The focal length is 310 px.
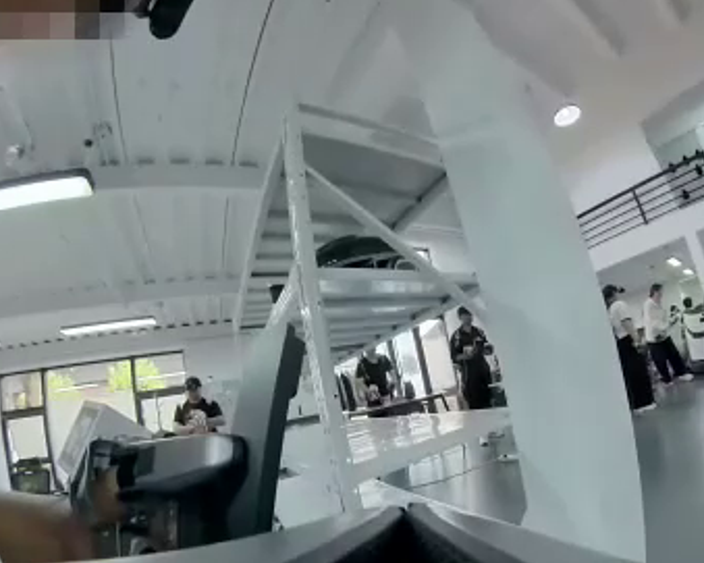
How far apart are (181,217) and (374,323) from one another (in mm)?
2288

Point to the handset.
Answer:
[264,418]

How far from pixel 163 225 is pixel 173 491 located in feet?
10.277

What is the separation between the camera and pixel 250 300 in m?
1.938

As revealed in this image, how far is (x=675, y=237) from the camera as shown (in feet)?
11.487

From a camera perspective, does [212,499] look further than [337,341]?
No

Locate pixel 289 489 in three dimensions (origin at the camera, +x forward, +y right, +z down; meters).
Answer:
(1.901, -0.494, 1.419)

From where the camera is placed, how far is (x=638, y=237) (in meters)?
4.111

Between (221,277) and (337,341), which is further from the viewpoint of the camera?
(221,277)

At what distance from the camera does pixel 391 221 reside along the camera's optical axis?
142.1 cm

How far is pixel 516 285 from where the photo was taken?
69.7 cm

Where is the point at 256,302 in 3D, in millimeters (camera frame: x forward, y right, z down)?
(1996, -603, 119)

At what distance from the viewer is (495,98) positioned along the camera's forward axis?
0.828 metres

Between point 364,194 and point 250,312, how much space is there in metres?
1.291

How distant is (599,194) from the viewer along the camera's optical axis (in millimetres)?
4722

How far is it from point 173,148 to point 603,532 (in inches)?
111.17

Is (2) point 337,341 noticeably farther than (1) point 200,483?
Yes

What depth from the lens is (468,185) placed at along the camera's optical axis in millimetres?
849
